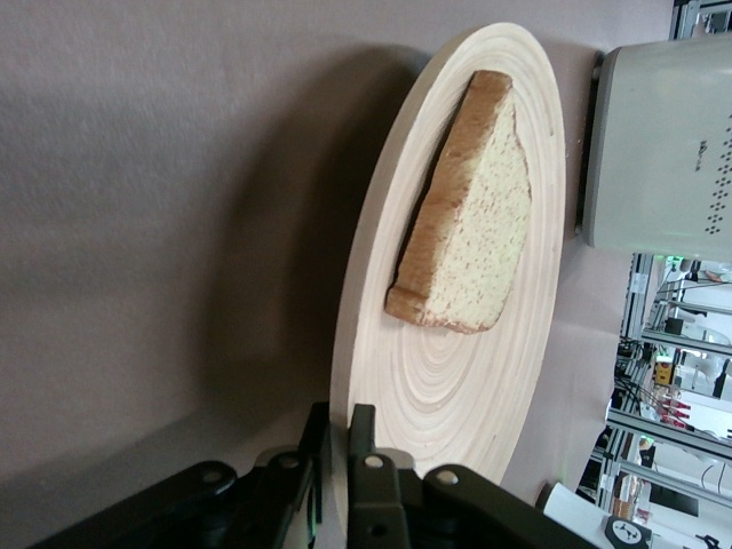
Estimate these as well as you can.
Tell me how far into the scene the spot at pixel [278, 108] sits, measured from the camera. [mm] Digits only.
163
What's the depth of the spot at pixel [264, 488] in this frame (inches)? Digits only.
4.1
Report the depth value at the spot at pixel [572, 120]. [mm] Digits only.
490
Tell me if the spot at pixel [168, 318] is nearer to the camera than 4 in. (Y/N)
N
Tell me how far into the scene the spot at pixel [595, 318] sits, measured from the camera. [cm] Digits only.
83.5
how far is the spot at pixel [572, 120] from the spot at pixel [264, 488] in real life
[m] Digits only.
0.513
